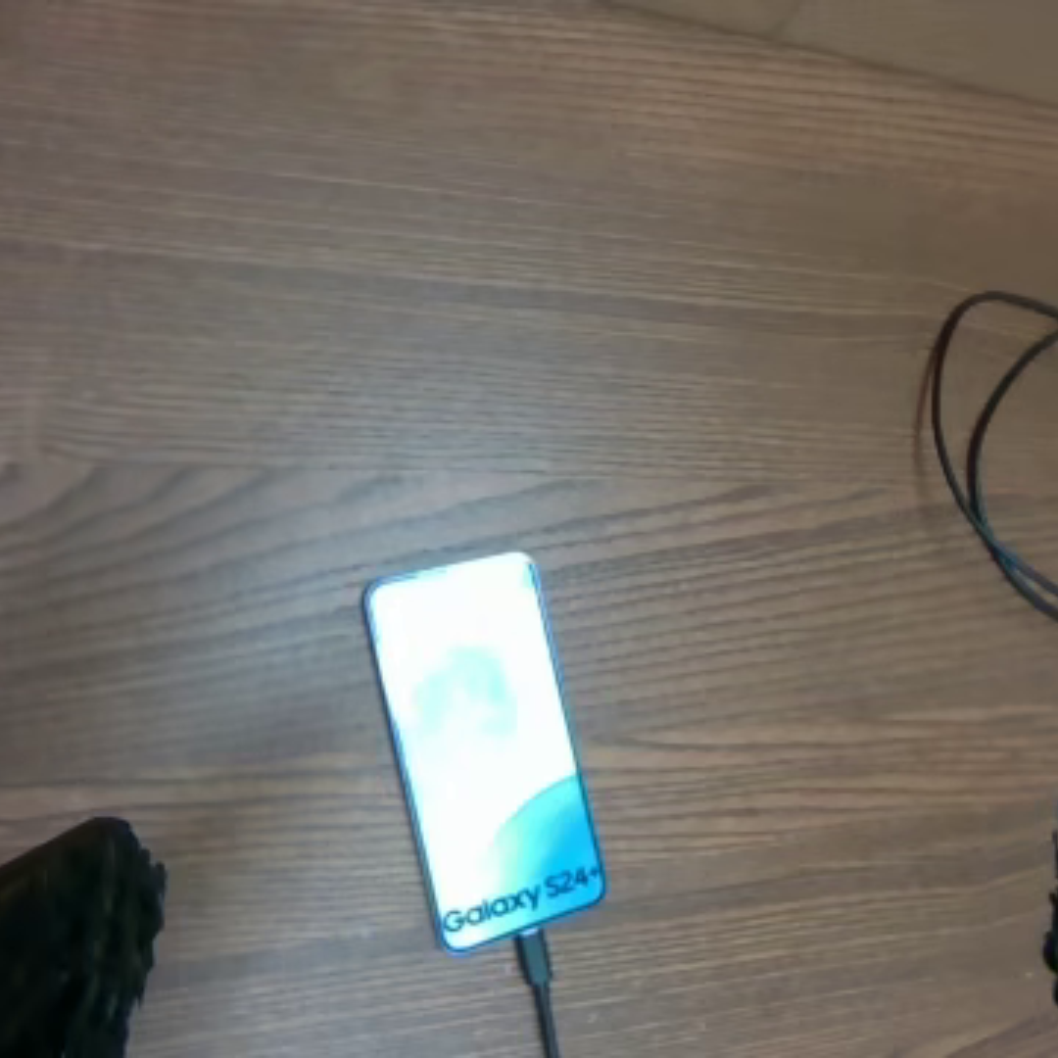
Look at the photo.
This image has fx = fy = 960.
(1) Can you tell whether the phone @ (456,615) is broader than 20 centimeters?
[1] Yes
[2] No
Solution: 2
